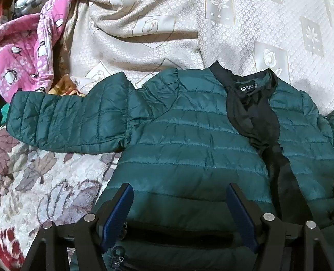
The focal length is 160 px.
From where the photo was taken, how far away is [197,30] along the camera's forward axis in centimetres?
35.3

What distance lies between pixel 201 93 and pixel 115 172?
23.5 centimetres

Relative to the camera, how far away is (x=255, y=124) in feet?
0.917

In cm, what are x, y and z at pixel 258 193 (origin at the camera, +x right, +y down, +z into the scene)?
(10.6, 6.8, 15.4)

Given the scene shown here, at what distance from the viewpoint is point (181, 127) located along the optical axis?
0.880 ft

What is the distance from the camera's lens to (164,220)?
0.142 meters

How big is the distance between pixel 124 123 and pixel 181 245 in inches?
8.31

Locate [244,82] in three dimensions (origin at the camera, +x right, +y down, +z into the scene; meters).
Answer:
(0.179, -0.128, 0.327)

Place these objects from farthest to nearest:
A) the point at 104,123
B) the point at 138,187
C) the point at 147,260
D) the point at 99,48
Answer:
the point at 99,48 → the point at 104,123 → the point at 138,187 → the point at 147,260

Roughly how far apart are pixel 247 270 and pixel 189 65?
41.6 cm

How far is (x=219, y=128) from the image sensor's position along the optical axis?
0.906 ft

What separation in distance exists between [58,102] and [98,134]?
0.206m

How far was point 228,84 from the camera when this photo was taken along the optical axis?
323 millimetres

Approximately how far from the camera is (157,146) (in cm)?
23.4

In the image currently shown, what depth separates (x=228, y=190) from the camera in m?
0.104

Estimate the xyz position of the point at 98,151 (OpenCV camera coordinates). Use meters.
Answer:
(-0.118, 0.026, 0.253)

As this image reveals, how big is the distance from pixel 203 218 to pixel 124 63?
406 millimetres

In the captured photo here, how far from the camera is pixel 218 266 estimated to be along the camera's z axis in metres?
0.098

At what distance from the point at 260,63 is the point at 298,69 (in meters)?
0.129

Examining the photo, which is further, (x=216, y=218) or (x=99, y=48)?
(x=99, y=48)

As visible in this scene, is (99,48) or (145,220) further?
(99,48)

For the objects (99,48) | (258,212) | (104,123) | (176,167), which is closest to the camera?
(258,212)
